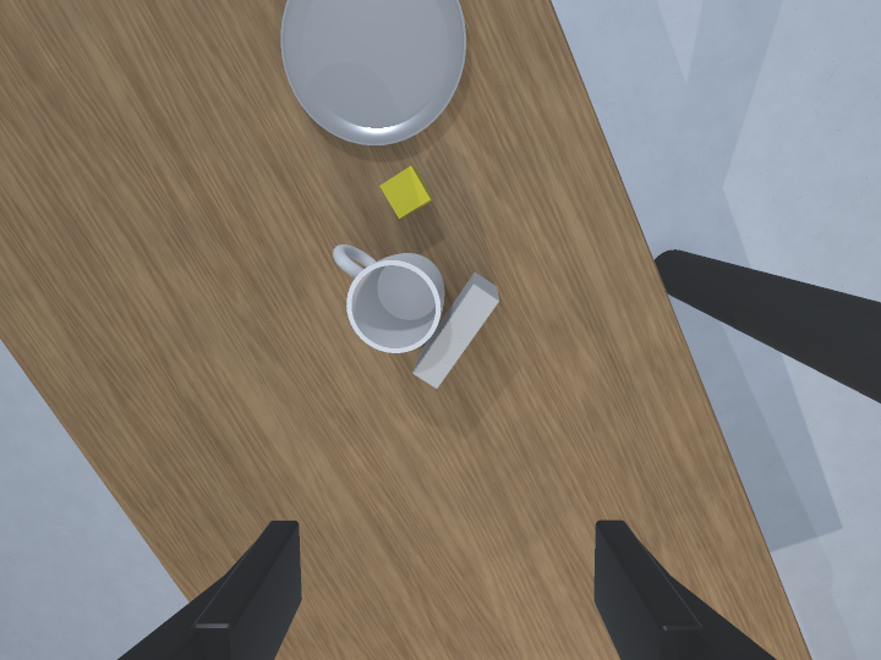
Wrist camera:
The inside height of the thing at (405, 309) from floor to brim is 77 mm.
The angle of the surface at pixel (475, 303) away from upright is 90 degrees.
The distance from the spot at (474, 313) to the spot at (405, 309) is 86 mm.
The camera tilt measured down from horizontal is 74 degrees.
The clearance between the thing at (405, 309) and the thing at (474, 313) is 5 mm.
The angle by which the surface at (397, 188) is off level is 0 degrees.
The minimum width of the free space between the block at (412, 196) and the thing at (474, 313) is 72 mm.
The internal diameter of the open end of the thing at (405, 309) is 63 mm.
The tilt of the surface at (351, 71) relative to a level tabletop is 0 degrees.
